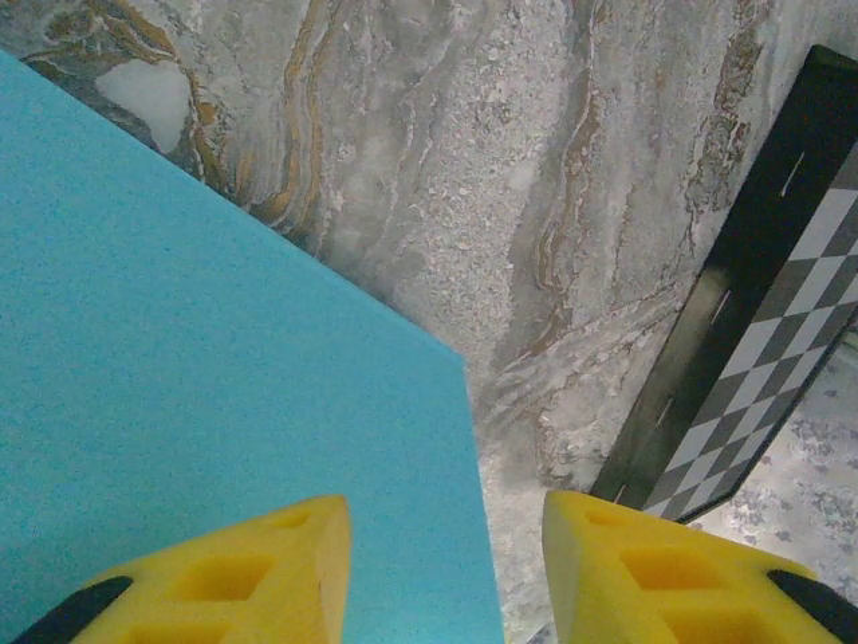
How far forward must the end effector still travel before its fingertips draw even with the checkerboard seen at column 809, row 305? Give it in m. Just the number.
0.240
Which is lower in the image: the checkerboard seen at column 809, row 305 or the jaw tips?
the jaw tips
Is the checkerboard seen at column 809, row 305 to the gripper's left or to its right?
right
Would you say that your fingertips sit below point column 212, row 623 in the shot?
no
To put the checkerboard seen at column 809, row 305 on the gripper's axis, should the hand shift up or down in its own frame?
down
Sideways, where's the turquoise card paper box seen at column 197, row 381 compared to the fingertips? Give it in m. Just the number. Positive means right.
-0.046
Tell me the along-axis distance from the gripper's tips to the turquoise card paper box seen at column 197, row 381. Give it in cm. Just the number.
1.5
